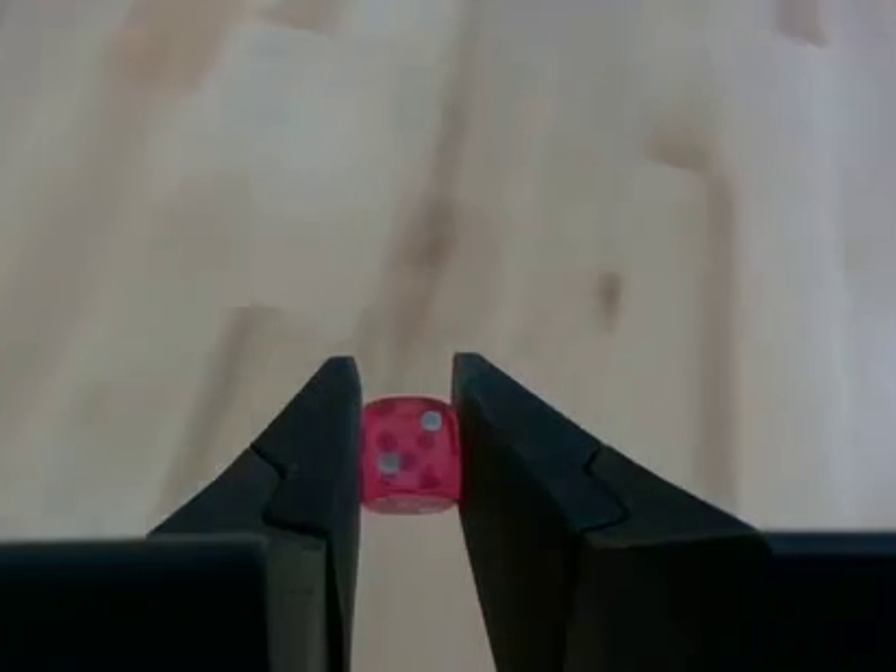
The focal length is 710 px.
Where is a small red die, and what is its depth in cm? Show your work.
Location: (409, 453)
Edges: (411, 396), (411, 514)
Span in pixels = 514 - 396 = 118 px
Real span: about 1.6 cm
Depth = focal length * real span / span in pixels = 710 * 1.6 / 118 = 9.6 cm
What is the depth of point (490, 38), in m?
0.31
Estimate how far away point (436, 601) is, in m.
0.20
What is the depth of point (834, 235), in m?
0.28
